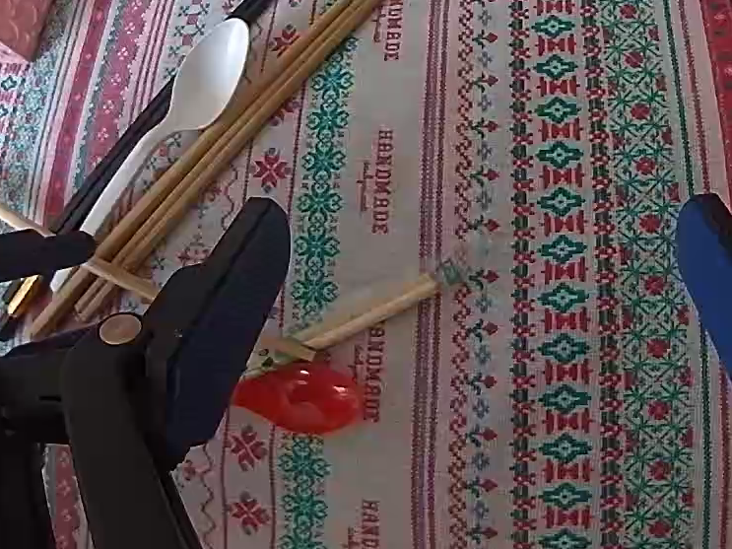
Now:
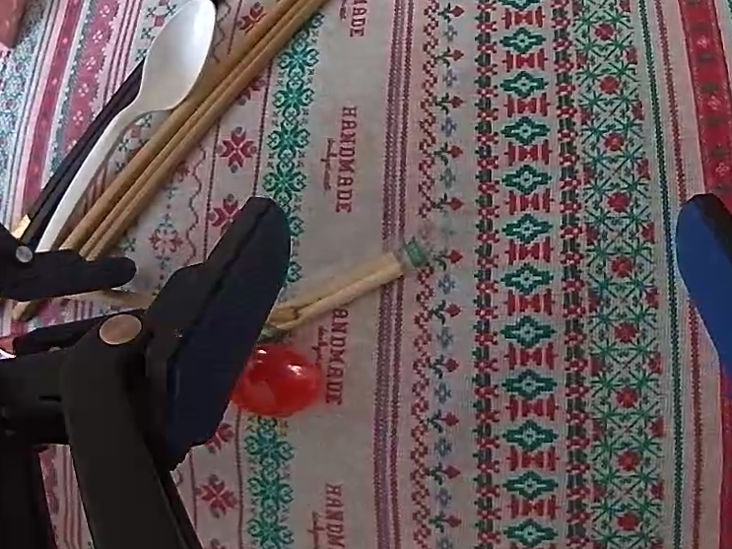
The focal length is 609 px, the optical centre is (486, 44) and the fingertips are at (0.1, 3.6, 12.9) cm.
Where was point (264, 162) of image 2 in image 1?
[298, 183]
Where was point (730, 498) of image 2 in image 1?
out of view
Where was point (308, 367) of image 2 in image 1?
[348, 386]
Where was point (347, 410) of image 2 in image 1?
[384, 427]
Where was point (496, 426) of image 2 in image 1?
[532, 439]
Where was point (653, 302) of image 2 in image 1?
[684, 318]
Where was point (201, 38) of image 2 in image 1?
[234, 60]
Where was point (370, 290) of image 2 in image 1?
[406, 309]
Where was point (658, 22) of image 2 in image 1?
[686, 50]
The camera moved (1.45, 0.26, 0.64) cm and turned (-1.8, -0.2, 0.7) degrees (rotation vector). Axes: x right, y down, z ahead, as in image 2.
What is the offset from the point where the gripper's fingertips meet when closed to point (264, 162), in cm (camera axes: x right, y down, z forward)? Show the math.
In image 1: (298, 183)
Lens distortion: too large to triangulate
Depth by eye ~ 22.5 cm
Right of the camera ~ -8.7 cm
Down from the camera ~ 4.6 cm
From the fingertips = (right, down, depth) - fingertips = (-8.7, 4.6, 22.5) - (0.1, 3.6, 12.9) = (-8.8, 1.0, 9.6) cm
Between the fingers? no
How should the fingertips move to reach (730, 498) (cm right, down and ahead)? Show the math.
In image 1: out of view, so can't triangulate
Depth by eye ~ 14.2 cm
Right of the camera ~ 7.8 cm
Down from the camera ~ 14.5 cm
From the fingertips = (right, down, depth) - fingertips = (7.8, 14.5, 14.2) - (0.1, 3.6, 12.9) = (7.7, 10.9, 1.3) cm
Between the fingers? no
